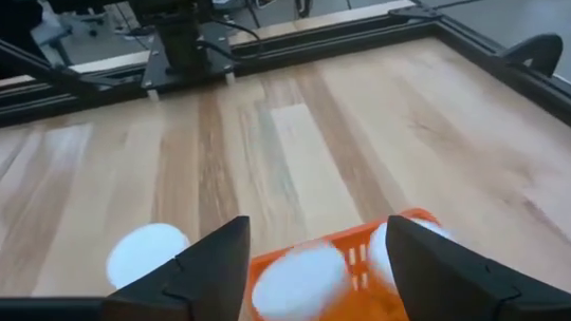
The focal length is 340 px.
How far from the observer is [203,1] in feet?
1.452

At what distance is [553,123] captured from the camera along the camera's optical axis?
333 millimetres

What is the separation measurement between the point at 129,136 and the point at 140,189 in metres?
0.105

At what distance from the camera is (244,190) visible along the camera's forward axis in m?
0.316

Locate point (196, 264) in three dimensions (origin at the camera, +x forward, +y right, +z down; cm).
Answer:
(7.1, -1.9, 2.2)

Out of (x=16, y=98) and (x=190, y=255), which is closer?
(x=190, y=255)

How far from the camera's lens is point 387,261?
15.9 cm

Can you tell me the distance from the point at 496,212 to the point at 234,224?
24.3 centimetres

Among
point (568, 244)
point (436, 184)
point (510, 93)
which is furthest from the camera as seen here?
point (510, 93)

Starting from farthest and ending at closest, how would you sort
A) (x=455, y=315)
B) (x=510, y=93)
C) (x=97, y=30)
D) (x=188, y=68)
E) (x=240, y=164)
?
(x=97, y=30), (x=188, y=68), (x=510, y=93), (x=240, y=164), (x=455, y=315)

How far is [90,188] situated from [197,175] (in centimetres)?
11.1

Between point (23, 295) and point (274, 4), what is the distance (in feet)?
10.777

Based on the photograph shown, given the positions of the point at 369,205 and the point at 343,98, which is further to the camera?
the point at 343,98

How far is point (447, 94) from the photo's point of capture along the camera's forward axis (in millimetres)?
395

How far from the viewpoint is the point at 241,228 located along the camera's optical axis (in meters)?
0.092

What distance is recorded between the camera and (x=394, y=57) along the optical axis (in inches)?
18.99

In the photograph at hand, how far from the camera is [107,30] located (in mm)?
3039

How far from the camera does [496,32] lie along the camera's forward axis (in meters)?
2.282

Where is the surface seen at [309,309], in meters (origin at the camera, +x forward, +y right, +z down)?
(0.136, 0.010, 0.060)

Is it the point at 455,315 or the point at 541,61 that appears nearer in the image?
the point at 455,315

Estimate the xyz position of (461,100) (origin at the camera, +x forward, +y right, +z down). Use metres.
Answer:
(0.382, 0.197, -0.067)

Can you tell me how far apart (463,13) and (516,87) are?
266.3 cm

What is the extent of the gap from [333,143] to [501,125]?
0.553ft
